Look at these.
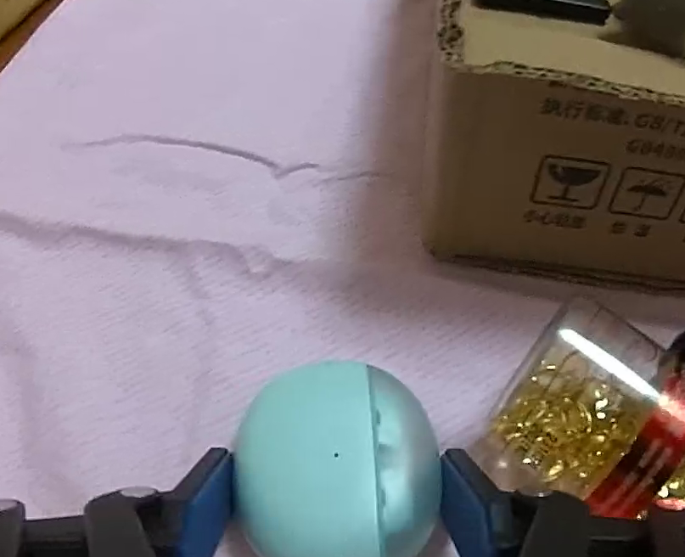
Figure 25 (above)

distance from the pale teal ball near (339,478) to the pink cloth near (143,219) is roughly 128 mm
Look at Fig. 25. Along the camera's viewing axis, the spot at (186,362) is 181 mm out.
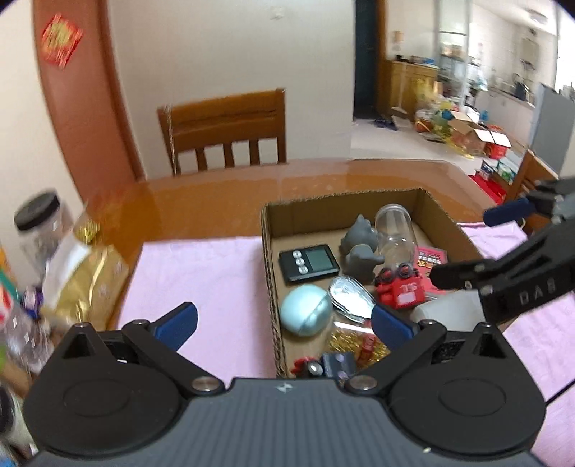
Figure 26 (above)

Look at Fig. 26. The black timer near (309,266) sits 334 mm from the camera.
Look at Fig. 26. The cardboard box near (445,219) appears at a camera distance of 324 mm.
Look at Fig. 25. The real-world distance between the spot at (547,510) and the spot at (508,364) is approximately 91 mm.
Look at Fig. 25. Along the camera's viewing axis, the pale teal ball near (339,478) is 126 mm out.
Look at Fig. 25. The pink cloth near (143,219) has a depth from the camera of 214 mm.
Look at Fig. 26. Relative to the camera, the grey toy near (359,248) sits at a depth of 308 mm.
